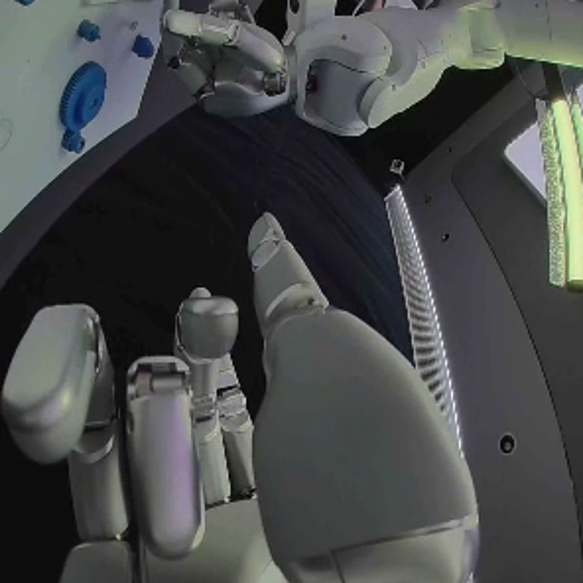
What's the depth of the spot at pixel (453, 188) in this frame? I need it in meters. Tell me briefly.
I'd say 2.16 m.
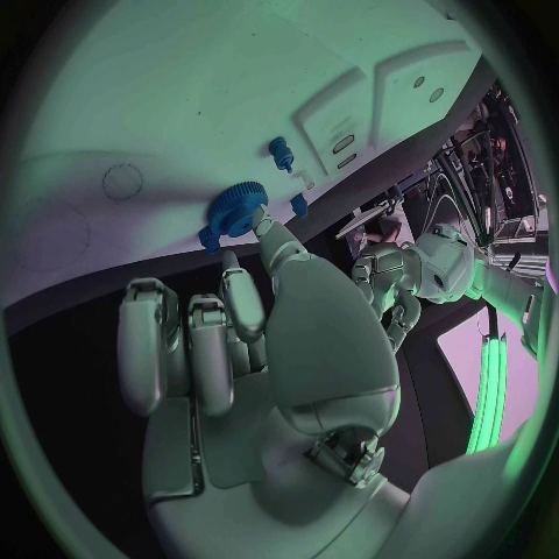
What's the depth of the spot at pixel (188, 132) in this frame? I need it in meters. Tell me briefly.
I'd say 0.06 m.
